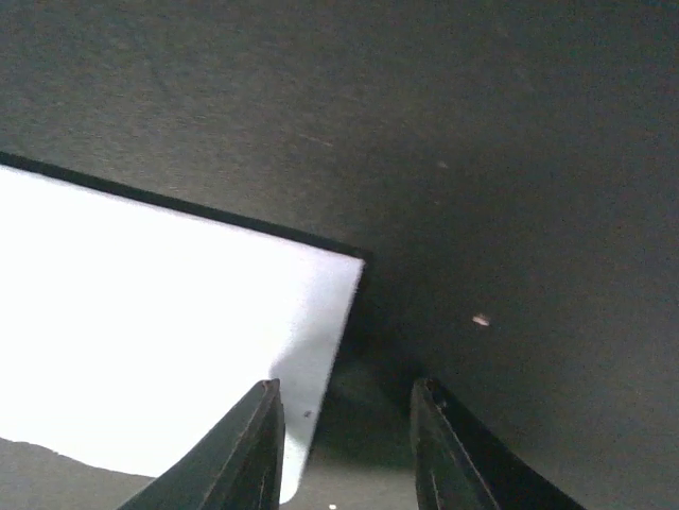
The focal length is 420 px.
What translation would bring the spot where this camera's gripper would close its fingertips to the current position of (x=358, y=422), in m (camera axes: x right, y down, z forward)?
(0.003, 0.006, 0.003)

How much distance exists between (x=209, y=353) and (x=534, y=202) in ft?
0.259

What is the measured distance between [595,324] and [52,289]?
124 mm

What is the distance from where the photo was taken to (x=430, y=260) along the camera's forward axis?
0.291ft

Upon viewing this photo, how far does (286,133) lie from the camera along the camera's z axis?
86mm

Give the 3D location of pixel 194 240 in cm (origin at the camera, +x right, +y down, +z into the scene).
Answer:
(-3.1, -0.3, 9.1)

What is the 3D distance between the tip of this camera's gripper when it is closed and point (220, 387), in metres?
0.031

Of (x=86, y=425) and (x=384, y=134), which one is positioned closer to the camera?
(x=384, y=134)

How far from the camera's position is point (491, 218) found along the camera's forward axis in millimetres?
86

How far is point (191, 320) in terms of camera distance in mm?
96

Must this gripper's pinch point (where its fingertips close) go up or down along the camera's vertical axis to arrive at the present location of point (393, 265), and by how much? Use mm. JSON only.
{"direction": "up", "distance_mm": 31}

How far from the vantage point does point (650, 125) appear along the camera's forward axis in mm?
79

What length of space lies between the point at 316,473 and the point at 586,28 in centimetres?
11.2

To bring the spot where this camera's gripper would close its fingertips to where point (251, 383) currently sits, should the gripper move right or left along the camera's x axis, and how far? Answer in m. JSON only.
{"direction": "left", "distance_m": 0.023}

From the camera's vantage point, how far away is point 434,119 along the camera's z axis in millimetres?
82

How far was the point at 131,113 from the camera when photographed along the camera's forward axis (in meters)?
0.087

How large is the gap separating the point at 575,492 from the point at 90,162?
13.5 cm

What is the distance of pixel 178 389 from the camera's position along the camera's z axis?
0.330 ft

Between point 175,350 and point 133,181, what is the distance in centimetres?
4.0

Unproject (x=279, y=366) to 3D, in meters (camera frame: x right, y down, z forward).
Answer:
(-0.013, 0.026, 0.097)

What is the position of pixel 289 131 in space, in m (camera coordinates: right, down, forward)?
(-0.009, -0.026, 0.085)

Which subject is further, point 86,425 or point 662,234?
point 86,425

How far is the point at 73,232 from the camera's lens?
94 mm
